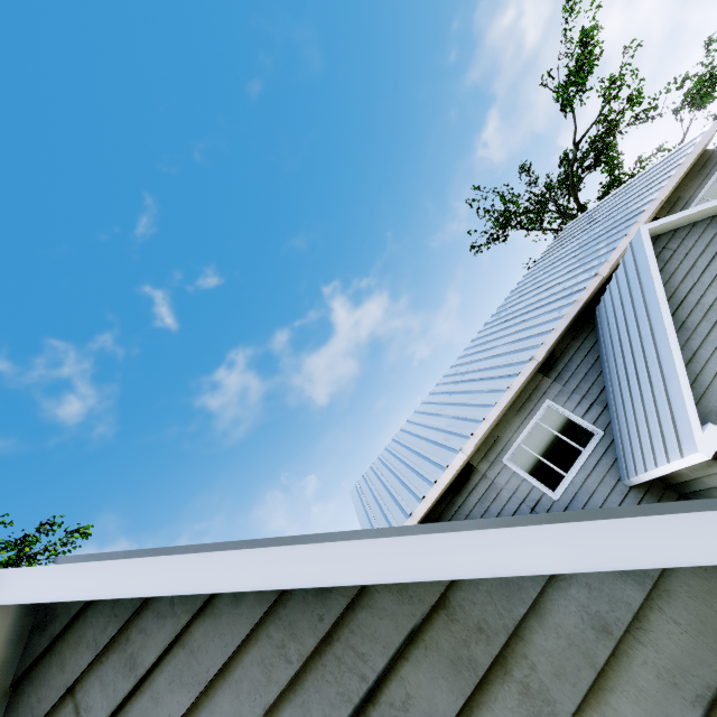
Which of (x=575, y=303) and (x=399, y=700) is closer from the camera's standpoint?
(x=399, y=700)

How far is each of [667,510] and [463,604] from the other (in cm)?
89

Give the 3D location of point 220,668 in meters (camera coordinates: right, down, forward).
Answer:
(-0.59, 1.32, 1.52)

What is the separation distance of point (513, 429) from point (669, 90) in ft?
63.4

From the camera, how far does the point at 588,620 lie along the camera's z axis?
1253mm

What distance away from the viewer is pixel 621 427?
7.92 m

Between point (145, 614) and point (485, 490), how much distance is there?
8.31 m

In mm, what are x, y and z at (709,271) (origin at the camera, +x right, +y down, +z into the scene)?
(6318, -1562, 6449)

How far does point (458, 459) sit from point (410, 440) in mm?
4129

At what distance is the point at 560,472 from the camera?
8.40 metres

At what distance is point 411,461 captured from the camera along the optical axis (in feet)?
36.2

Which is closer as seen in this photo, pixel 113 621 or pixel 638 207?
pixel 113 621

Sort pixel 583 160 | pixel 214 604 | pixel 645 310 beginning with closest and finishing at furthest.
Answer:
pixel 214 604, pixel 645 310, pixel 583 160

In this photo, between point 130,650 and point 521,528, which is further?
point 130,650

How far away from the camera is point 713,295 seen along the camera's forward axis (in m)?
6.26

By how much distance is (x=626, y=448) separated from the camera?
7637 millimetres

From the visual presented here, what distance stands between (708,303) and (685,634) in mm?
7360

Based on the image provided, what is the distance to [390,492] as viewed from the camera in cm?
1059

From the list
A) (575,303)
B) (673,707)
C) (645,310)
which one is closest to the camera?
(673,707)

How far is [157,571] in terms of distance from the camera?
1478 millimetres

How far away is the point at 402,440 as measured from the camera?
13.2 meters

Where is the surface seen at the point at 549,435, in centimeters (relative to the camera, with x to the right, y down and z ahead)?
(470, 189, 882)

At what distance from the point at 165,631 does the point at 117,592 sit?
35 cm
